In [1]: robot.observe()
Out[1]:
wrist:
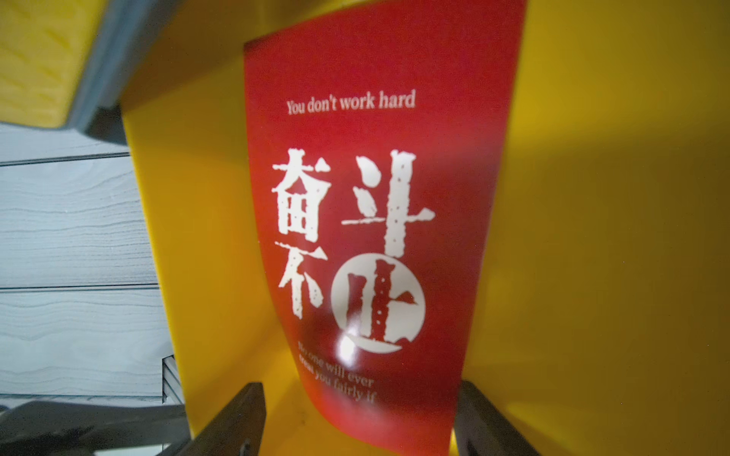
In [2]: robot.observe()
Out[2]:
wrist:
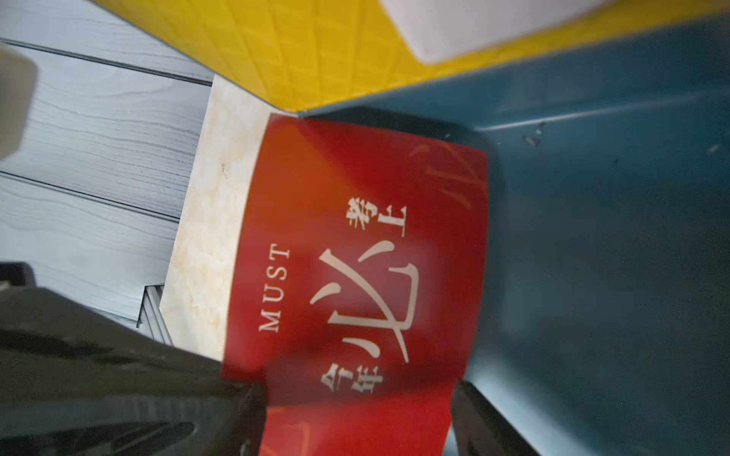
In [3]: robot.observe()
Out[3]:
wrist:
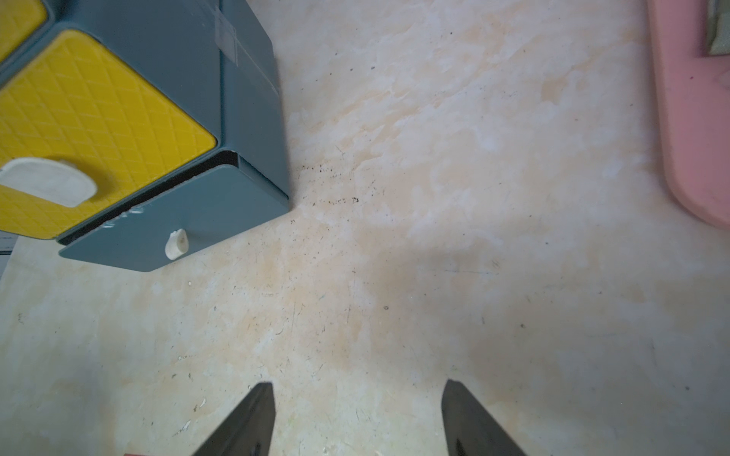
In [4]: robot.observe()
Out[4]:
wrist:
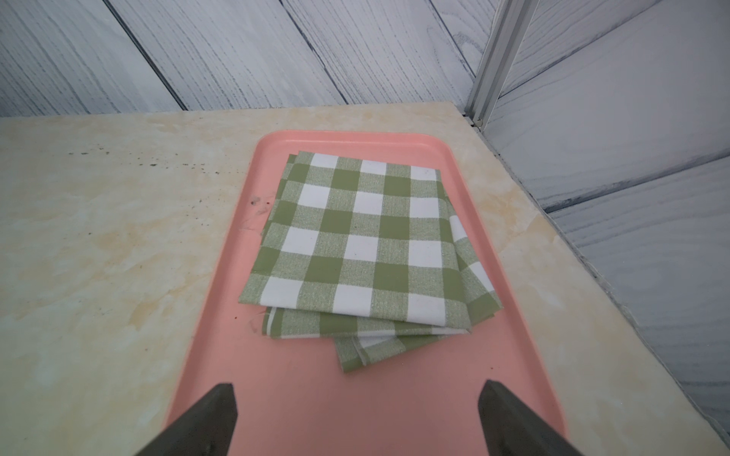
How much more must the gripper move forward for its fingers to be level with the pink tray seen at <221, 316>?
7.2 cm
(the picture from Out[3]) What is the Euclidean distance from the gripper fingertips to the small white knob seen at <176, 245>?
18.9 cm
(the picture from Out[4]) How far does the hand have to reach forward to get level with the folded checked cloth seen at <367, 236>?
11.7 cm
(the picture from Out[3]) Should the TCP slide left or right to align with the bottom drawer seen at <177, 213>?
Left
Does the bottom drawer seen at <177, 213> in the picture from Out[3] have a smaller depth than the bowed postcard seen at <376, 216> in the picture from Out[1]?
No
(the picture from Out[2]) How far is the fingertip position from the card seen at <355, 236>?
5.3 cm
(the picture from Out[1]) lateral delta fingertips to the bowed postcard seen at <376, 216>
0.4 cm to the right
